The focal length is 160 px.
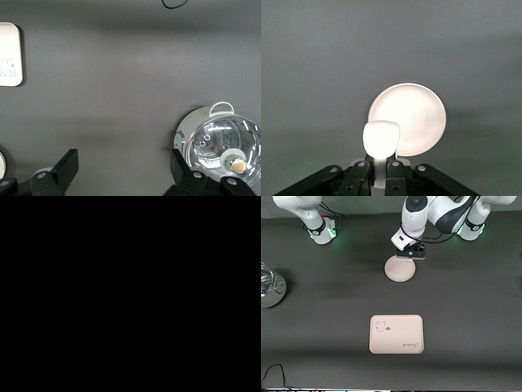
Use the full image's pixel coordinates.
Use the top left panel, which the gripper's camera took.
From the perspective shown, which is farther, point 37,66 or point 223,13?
point 37,66

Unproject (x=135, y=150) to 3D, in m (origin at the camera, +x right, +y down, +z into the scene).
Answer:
(0.015, 0.197, 0.600)

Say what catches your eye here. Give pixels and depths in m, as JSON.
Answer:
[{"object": "lid knob", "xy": [238, 164], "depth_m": 0.407}]

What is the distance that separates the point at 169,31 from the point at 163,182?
1.849 ft

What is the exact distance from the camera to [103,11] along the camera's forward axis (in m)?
0.539

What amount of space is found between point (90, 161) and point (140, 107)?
290 mm

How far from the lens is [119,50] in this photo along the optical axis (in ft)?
1.823

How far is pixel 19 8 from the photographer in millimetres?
550

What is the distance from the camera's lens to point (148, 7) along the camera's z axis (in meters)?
0.535

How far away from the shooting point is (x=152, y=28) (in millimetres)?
544

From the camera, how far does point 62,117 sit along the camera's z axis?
1.943 feet

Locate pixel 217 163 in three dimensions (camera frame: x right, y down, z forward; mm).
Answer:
(292, 222, 534)

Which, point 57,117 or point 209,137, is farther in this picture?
point 57,117

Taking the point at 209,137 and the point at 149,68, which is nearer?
the point at 209,137

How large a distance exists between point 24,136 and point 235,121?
75.9 centimetres

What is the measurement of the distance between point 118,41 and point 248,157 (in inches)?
22.21

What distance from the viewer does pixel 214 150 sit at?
1.727 feet

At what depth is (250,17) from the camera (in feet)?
1.739
